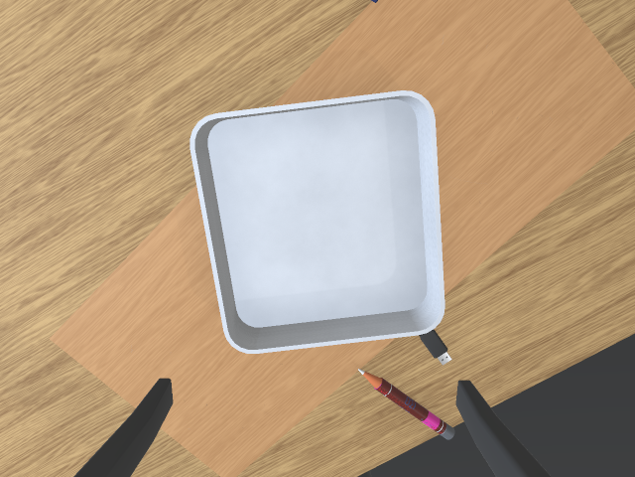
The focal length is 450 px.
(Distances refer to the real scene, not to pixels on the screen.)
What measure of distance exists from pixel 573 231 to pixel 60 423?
59.0cm

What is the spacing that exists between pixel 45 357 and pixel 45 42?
12.47 inches

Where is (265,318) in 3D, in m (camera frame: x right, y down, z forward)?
(-0.054, 0.083, 0.466)

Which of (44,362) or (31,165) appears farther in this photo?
(44,362)

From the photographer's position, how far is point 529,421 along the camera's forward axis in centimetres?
74.1

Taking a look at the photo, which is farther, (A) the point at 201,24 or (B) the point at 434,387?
(B) the point at 434,387

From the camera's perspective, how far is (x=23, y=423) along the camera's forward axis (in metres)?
0.498

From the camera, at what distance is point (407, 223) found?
1.455 ft

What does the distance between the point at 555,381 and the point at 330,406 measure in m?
0.498

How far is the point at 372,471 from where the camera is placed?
0.835 metres

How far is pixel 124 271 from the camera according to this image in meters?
0.455

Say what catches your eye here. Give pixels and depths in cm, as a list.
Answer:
- bin [322,221]: 44.2 cm
- marker [410,405]: 48.1 cm
- USB stick [436,346]: 47.4 cm

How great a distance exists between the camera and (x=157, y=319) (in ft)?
1.535

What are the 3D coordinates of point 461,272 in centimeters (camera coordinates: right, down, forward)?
(14.9, 3.5, 46.0)

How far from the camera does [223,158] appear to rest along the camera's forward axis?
42.6 cm

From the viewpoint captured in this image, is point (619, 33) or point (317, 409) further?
point (317, 409)

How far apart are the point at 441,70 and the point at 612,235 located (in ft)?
0.801

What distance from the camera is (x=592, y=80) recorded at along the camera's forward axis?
0.416 metres
